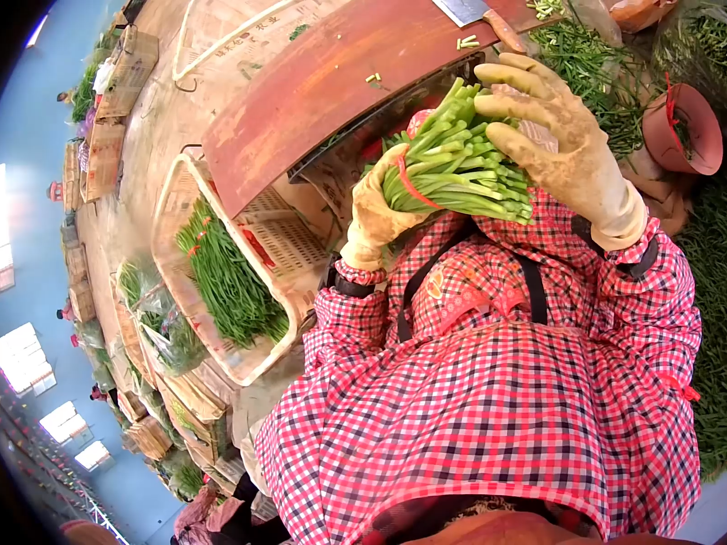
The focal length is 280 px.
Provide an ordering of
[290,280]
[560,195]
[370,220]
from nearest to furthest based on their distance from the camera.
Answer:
1. [560,195]
2. [370,220]
3. [290,280]

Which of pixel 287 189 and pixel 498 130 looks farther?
pixel 287 189

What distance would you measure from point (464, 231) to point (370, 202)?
6.77 inches

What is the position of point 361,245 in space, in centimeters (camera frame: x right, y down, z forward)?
(-0.3, -3.7, 38.8)

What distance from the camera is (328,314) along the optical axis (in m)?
0.405

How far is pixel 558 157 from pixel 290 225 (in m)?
0.846

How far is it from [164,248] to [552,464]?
122.3 centimetres

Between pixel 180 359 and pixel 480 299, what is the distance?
3.386ft

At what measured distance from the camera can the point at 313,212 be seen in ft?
3.108

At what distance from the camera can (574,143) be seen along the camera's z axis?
5.17 inches

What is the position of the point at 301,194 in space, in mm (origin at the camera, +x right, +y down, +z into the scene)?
(-227, -275, 965)

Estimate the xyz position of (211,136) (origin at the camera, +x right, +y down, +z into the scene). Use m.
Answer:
(-0.424, -0.356, 0.615)

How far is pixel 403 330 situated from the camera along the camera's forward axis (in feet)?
1.314

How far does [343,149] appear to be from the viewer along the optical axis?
78.0 cm

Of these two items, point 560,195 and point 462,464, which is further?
point 560,195

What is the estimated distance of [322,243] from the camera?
978mm

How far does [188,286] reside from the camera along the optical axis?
36.82 inches

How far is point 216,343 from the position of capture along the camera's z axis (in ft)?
2.938

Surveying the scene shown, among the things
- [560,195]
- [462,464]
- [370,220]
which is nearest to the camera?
[462,464]

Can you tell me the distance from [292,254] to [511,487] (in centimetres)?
78.1

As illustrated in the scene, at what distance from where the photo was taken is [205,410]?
1.184 metres

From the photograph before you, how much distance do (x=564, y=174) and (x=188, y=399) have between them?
1670 millimetres
